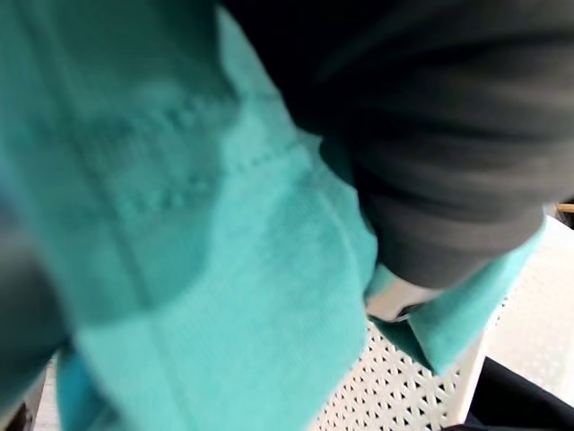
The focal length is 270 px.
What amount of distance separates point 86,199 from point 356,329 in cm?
7.1

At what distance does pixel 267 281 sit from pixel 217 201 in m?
0.022

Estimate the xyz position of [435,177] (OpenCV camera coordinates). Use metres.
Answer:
(0.035, -0.011, 0.067)

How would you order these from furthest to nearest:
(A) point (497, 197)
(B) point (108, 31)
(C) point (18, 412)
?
(C) point (18, 412) > (A) point (497, 197) > (B) point (108, 31)

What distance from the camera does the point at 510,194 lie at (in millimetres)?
68

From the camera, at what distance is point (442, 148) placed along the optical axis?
0.211 feet

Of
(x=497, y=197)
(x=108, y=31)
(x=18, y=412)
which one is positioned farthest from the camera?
(x=18, y=412)

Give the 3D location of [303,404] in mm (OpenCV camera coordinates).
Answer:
(2, 50, 75)

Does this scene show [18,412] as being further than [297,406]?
Yes

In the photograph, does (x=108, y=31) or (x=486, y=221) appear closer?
(x=108, y=31)

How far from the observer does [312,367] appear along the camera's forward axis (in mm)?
74

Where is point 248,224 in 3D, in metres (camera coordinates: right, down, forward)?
(-0.010, 0.000, 0.062)

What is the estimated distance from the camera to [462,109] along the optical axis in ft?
0.188

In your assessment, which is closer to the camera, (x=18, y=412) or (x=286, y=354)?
(x=286, y=354)

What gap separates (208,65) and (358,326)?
7.5 centimetres

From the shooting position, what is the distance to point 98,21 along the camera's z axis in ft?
0.152

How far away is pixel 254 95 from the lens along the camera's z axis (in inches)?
2.37

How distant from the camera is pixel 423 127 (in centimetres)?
6.3

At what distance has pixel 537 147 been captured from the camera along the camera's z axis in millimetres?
61

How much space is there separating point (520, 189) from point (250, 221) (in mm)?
67

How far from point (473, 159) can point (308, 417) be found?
8.1cm

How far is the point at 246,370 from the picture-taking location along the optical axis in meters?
0.065

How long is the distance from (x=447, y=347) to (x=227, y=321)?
0.095 meters
